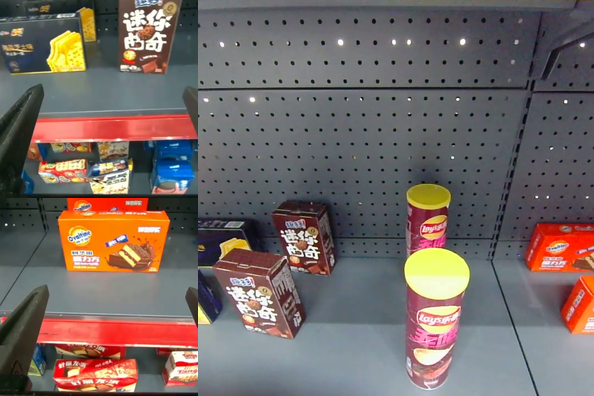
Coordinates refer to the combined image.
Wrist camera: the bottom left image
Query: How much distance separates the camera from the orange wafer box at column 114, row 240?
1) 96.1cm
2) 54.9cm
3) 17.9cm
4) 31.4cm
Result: 4
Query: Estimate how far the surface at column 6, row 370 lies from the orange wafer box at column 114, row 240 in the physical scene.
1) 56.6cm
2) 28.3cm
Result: 2
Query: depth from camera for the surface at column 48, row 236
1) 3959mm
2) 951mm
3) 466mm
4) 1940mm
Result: 3
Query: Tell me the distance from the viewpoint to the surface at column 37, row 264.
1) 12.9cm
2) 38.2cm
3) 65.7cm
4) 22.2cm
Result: 2
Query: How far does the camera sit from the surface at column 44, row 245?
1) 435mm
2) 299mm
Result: 1
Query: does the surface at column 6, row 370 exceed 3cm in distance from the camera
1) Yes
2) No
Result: 1
